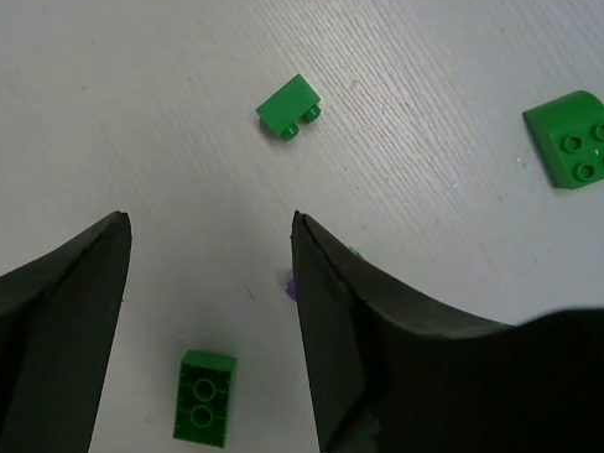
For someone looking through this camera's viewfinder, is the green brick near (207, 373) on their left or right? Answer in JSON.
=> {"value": "left"}
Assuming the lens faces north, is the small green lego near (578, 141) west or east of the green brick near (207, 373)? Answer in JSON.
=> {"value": "east"}
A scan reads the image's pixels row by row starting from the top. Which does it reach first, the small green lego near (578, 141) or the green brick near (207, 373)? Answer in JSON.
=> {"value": "the small green lego"}
